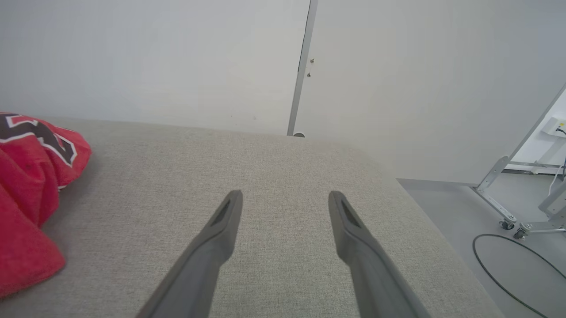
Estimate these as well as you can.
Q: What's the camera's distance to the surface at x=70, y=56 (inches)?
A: approx. 18.7 inches
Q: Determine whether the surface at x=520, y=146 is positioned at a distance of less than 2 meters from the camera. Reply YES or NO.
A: YES
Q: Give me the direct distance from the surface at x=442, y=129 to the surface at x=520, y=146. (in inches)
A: approx. 17.0 inches
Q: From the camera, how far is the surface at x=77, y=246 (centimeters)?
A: approx. 18.1 centimeters
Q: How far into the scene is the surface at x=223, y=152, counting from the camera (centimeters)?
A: approx. 34.3 centimeters
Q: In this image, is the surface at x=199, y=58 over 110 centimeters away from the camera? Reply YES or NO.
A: NO
